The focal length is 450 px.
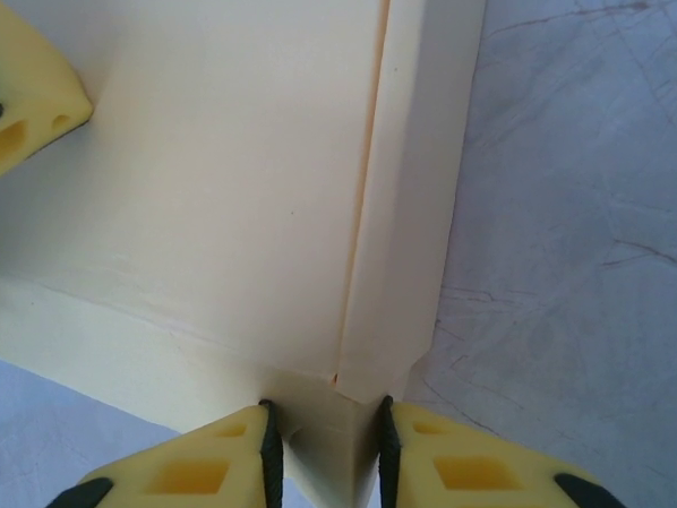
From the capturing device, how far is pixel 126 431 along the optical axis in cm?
16.7

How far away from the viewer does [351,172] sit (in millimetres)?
77

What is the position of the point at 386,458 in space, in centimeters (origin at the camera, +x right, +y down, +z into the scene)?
(0.8, 3.5, 7.5)

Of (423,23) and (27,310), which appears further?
(27,310)

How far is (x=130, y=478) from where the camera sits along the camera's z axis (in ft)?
0.202

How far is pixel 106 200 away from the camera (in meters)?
0.104

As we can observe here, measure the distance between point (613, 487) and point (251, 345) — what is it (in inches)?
3.14

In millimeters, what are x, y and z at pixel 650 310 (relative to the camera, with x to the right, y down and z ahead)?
(61, 11, 87)

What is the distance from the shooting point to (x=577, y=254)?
0.093m

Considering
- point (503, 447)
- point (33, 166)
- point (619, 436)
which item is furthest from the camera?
point (33, 166)

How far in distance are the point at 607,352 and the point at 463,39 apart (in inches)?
2.74

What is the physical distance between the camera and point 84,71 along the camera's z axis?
10.3cm

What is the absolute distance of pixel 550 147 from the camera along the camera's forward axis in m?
0.094

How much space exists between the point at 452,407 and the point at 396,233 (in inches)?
2.05

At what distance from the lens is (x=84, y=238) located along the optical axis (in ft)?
0.361

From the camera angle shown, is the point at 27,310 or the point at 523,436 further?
the point at 27,310

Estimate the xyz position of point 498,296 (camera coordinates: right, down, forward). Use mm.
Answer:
(36, 10, 101)

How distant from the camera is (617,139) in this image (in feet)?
0.290

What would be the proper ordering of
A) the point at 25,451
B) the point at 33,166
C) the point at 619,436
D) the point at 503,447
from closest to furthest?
1. the point at 503,447
2. the point at 619,436
3. the point at 33,166
4. the point at 25,451

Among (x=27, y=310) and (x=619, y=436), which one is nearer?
(x=619, y=436)

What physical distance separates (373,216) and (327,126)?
0.058ft

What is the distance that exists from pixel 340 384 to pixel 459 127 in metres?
0.059

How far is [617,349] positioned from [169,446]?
0.087m
